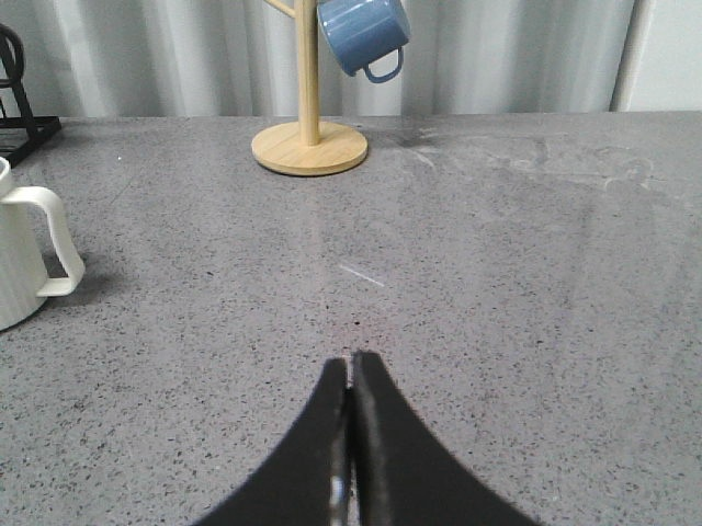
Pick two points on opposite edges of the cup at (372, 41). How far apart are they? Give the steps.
Physical span ~ 7.6 cm
Endpoints: (328, 41), (407, 41)
Span in pixels = 407 - 328 = 79 px
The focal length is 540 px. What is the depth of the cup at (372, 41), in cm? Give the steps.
Depth = focal length * physical span / span in pixels = 540 * 7.6 / 79 = 51.9 cm
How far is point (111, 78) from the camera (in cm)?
70.4
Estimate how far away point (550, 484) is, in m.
0.256
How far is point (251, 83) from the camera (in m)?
0.714
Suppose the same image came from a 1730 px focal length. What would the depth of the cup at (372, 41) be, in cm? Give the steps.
Depth = focal length * physical span / span in pixels = 1730 * 7.6 / 79 = 166.4 cm
